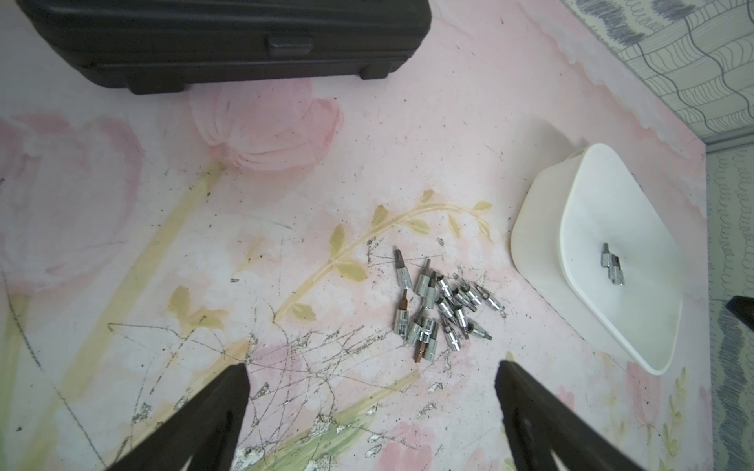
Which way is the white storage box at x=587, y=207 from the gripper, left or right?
Right.
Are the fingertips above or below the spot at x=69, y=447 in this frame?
Above.
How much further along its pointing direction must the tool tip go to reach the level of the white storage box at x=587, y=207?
26.7 centimetres.
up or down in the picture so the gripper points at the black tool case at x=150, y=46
Up.
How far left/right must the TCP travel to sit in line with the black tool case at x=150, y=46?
11.6 centimetres to the left.
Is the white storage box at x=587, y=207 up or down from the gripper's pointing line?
Down.
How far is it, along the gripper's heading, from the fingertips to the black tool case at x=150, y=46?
10.2 centimetres.
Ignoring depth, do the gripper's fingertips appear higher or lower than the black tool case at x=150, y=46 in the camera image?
Lower.
